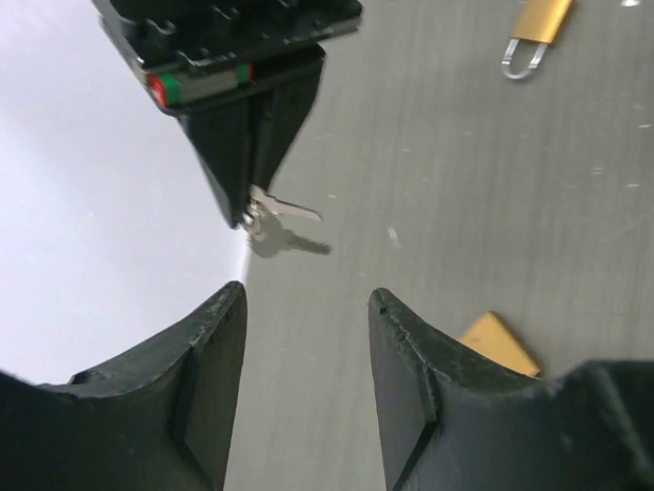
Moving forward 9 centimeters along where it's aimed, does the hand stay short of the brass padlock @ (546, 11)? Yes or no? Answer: Yes
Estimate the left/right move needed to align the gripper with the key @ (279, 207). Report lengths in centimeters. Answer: 1.1 centimeters left
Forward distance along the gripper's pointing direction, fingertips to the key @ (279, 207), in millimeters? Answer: 53 millimeters
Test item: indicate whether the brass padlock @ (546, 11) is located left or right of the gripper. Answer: Right
